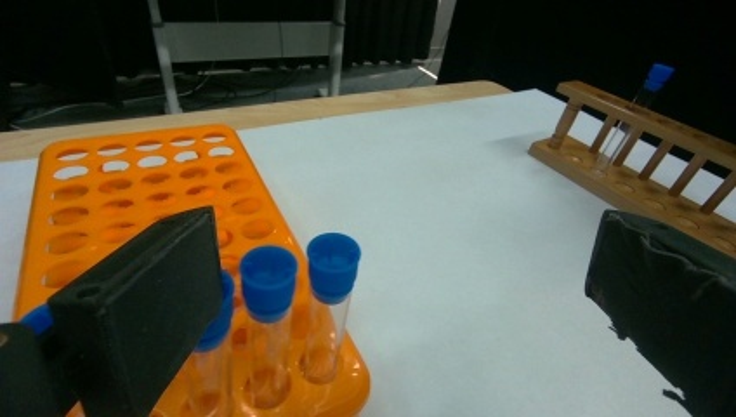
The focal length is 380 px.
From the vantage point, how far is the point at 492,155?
42.6 centimetres

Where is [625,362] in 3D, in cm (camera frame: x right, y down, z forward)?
(16.2, 9.6, 23.5)

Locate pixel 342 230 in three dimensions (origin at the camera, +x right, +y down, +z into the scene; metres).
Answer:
(-0.020, 0.016, 0.297)

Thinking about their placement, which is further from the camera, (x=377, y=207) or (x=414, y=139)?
(x=414, y=139)

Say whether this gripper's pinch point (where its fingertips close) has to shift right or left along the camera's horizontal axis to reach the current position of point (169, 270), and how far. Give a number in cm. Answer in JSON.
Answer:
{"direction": "left", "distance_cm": 4.6}

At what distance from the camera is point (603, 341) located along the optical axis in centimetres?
24.5

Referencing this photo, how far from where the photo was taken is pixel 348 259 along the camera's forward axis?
115mm

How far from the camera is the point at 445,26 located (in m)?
2.599

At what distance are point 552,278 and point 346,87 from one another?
79.75 inches

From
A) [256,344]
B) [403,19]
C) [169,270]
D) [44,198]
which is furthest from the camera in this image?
[403,19]

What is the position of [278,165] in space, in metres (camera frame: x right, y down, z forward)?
(-0.084, -0.041, 0.354)

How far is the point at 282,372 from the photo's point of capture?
0.136m

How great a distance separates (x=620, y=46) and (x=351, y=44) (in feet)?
5.293

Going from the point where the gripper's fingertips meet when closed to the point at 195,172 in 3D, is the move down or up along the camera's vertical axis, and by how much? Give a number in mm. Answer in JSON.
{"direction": "up", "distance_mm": 32}

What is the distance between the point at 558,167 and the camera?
41.5cm

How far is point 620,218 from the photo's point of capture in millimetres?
78

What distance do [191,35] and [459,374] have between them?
1.663 metres

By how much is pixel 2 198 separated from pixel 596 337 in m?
0.428

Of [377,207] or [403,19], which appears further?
[403,19]

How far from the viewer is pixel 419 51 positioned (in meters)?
2.563

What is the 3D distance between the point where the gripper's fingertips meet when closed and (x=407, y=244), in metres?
0.182

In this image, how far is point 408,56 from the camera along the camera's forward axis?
2.552 metres

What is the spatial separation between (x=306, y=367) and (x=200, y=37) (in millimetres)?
1672

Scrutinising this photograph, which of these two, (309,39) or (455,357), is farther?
(309,39)

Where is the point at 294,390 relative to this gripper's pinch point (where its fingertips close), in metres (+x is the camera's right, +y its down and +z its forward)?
(-0.039, 0.064, 0.034)

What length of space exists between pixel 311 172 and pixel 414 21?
237.7cm

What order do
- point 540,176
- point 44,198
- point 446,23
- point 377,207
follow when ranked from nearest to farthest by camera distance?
point 44,198
point 377,207
point 540,176
point 446,23
